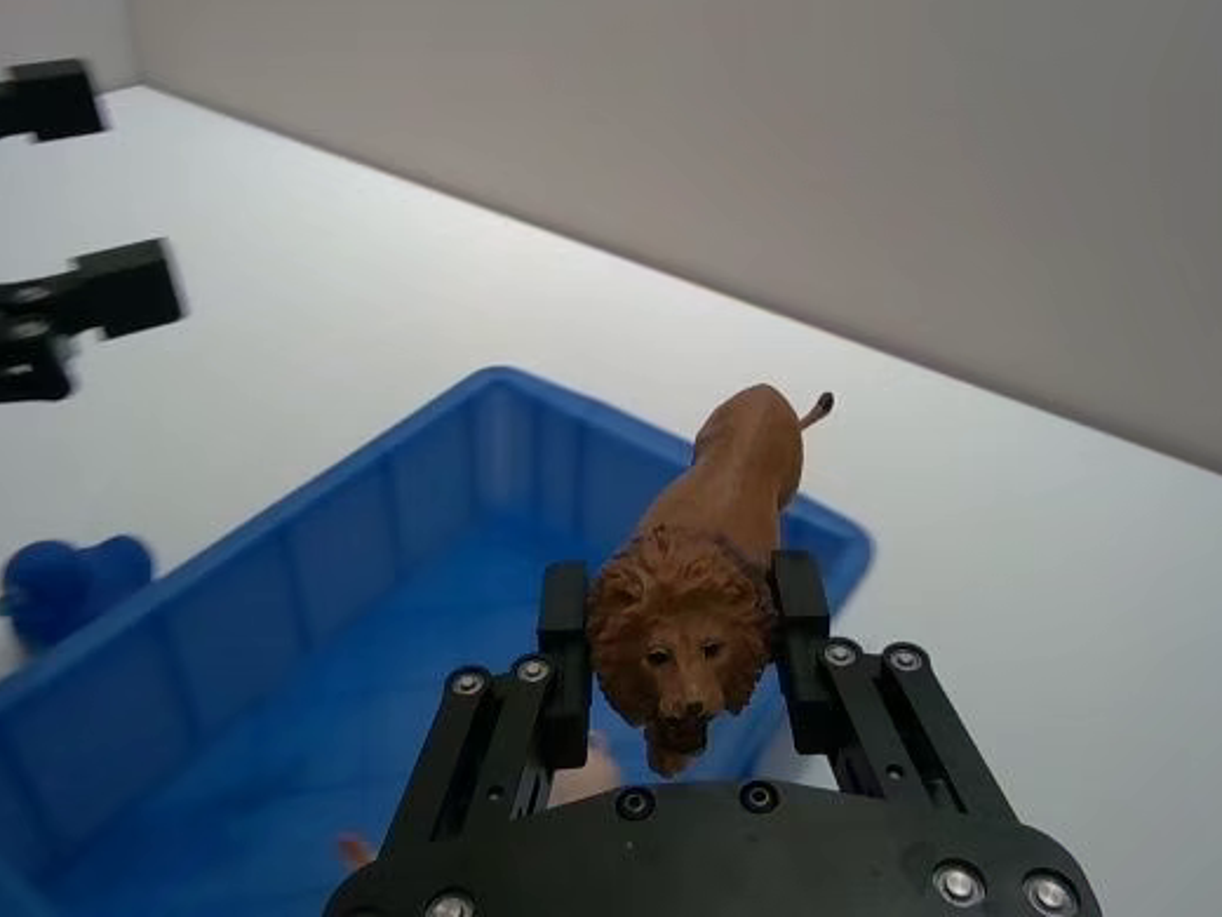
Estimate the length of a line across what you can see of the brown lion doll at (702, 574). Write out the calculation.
Real size ≈ 2.6 cm
Opposite edges: (620, 554), (766, 590)
Apparent size = √((766 − 620)² + (590 − 554)²) = 150 px
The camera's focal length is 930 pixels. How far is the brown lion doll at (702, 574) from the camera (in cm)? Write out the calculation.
Depth = focal length × real size / apparent size = 930 × 2.6 / 150 = 16.1 cm
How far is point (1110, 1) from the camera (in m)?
0.424
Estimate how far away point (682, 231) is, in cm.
61.4
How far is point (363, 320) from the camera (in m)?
0.546
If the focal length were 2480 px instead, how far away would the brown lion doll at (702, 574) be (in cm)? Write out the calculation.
Depth = focal length × real size / apparent size = 2480 × 2.6 / 150 = 43.0 cm
